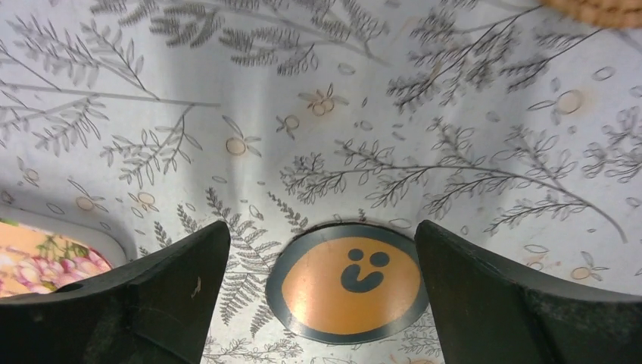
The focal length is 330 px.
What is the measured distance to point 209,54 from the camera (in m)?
0.126

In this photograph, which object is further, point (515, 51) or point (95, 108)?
point (95, 108)

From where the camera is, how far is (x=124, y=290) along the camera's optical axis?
7.3cm

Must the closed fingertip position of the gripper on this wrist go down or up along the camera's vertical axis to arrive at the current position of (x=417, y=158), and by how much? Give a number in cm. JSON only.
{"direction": "up", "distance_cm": 3.0}

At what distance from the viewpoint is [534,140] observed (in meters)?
0.132

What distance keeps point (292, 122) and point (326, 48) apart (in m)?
0.032

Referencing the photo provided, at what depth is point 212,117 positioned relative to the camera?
5.41 inches

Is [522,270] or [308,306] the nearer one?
[522,270]

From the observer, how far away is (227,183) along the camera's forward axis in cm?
15.2

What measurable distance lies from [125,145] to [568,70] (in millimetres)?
183

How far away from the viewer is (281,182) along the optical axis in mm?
149

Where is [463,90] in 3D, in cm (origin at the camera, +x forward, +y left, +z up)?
(12.5, -5.4, 3.6)

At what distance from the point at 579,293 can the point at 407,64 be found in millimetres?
91

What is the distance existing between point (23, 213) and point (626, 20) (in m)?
0.268

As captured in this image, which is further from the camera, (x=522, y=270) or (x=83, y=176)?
(x=83, y=176)

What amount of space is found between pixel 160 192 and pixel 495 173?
153mm

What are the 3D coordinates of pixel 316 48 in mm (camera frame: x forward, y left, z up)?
(122, 3, 51)

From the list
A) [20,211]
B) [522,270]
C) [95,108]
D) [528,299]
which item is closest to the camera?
[528,299]

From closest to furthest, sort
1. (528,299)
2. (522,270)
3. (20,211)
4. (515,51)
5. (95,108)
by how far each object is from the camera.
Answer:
(528,299) → (522,270) → (515,51) → (95,108) → (20,211)

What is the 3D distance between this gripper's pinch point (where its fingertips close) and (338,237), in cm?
1.5

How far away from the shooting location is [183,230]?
166 mm

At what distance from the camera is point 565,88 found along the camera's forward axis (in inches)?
4.80

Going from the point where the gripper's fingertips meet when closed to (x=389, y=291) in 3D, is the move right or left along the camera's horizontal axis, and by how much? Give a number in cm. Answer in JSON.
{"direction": "right", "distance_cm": 3.6}

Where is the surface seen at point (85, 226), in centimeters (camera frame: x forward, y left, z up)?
(16.6, 12.2, -2.1)

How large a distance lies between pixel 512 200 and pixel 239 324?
16.3cm

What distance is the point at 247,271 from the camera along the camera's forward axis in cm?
17.5

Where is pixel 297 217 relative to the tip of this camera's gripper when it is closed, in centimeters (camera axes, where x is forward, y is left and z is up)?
(0.8, 1.2, 0.3)
